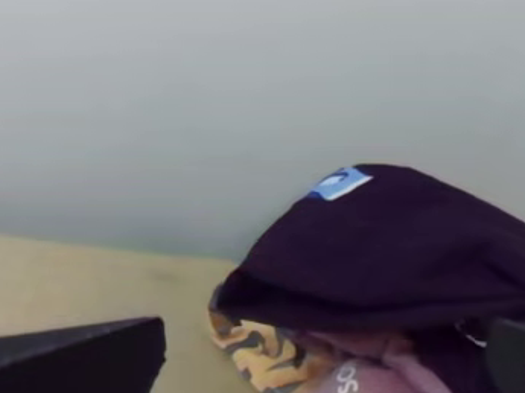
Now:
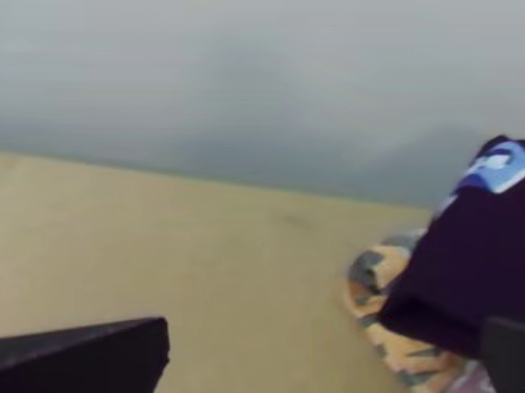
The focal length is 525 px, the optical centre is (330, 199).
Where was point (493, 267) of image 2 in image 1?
[321, 248]
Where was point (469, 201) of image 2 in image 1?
[304, 210]
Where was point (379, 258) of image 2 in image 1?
hidden
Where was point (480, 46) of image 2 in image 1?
[328, 108]
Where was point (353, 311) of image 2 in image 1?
[219, 343]
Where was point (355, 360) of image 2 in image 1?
[225, 387]
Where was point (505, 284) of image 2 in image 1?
[332, 258]
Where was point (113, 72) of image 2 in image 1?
[4, 148]
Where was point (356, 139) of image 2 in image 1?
[224, 207]
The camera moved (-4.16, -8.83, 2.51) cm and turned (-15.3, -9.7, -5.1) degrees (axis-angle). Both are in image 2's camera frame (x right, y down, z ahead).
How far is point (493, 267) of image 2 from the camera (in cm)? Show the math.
Same point in image 1: (321, 248)
Lens distortion: too large to triangulate
Depth by eye: about 27.5 cm
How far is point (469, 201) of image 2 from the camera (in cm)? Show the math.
Same point in image 1: (304, 210)
Lens distortion: small
With the camera's turn undone = (304, 210) rotated by (15.3, 9.7, 5.1) degrees = (400, 68)
Disparity in y = 68 - 201 = -133 px
Pixels from centre = 68 - 199 = -131 px
Depth = (focal length * move down - pixels from centre * move ahead) / disparity = (525 * (-8.83) - (-131) * 2.51) / (-133) = (-4635.75 - (-328.81)) / (-133) = -4306.94 / (-133) = 32.4 cm
